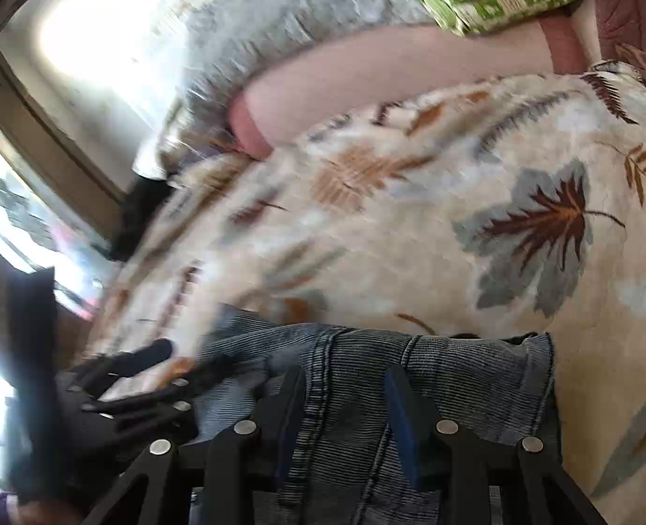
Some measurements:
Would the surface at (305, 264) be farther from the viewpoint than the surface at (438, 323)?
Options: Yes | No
Yes
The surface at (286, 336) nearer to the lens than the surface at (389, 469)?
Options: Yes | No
No
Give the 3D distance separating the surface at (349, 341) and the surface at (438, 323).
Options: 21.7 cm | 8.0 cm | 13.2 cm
8.0 cm
